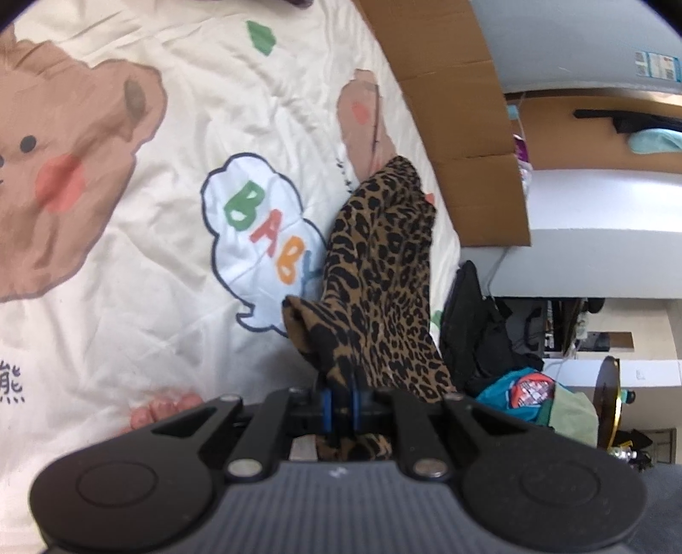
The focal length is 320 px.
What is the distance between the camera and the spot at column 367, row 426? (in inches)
around 4 inches
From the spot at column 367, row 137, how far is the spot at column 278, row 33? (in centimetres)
around 19 centimetres
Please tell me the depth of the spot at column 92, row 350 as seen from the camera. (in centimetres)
around 14 centimetres
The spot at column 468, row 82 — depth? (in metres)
around 0.44 metres
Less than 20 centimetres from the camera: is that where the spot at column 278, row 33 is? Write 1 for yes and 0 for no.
0
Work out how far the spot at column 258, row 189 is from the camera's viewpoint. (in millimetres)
around 243 millimetres
